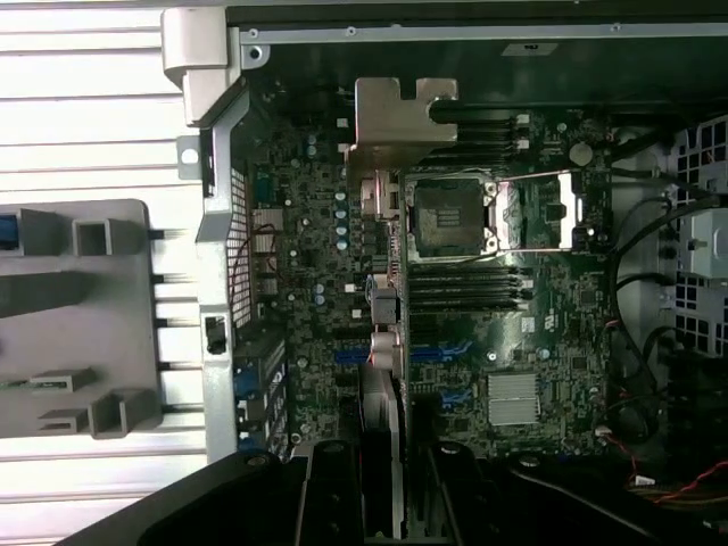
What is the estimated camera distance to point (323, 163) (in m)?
0.38

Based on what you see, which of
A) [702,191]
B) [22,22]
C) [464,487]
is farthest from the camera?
[22,22]

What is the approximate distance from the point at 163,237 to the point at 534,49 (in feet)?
1.07

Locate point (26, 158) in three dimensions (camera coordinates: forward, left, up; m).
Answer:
(0.392, 0.298, 0.106)

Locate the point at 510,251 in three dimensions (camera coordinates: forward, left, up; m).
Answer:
(0.382, -0.126, 0.022)

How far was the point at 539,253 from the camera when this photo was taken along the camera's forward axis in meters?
0.38

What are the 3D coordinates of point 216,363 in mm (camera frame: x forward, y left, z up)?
(236, 77, -45)

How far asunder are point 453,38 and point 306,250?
7.86 inches

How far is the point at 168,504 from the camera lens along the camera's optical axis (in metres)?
0.08

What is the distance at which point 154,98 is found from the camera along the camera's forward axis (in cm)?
39.0

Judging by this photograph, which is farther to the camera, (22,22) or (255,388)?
(22,22)

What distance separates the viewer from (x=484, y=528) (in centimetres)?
7.3

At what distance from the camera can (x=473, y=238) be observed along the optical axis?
0.38 m

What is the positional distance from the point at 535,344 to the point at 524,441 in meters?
0.09

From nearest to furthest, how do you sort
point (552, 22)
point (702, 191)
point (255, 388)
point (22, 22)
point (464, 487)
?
point (464, 487) → point (552, 22) → point (255, 388) → point (702, 191) → point (22, 22)

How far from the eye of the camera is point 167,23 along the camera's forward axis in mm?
227

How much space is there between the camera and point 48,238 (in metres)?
0.38

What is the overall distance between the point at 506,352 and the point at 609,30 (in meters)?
0.25

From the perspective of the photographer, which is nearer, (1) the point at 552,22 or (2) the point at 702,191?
(1) the point at 552,22

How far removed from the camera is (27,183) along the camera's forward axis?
15.48 inches

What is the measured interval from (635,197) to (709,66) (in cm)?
12.7

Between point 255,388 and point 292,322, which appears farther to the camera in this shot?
point 292,322

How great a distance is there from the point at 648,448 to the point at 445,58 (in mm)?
364
